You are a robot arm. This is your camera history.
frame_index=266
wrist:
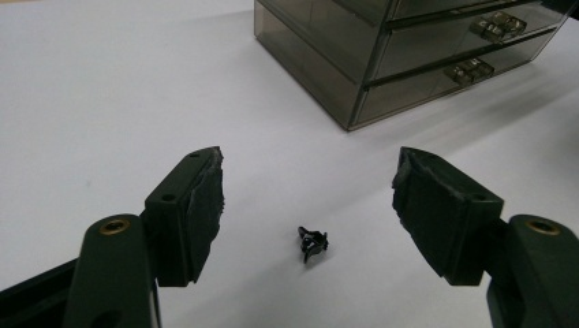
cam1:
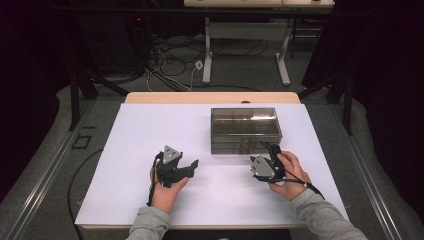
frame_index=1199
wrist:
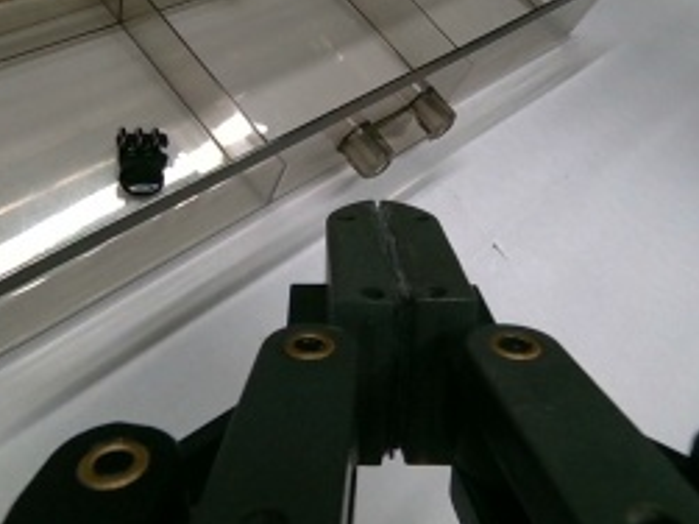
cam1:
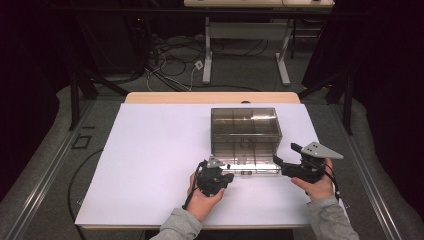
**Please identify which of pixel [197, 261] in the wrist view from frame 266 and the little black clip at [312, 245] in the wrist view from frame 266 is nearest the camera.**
pixel [197, 261] in the wrist view from frame 266

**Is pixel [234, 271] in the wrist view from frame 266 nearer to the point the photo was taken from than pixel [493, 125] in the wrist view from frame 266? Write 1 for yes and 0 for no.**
1

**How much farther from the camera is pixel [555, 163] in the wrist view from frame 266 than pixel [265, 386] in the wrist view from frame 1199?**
13.4 centimetres

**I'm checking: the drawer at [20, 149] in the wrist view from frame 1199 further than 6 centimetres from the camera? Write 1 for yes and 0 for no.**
1

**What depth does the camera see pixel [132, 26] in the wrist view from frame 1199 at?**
16.3 centimetres

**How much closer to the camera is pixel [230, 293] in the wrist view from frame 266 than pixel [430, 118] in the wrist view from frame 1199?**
3.5 centimetres

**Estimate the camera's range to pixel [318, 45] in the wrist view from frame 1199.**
18.3 centimetres

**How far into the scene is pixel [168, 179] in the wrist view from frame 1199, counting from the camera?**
14.4 centimetres

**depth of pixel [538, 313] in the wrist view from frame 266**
4.9 centimetres

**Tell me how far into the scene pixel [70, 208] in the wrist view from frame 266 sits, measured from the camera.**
13.7 centimetres

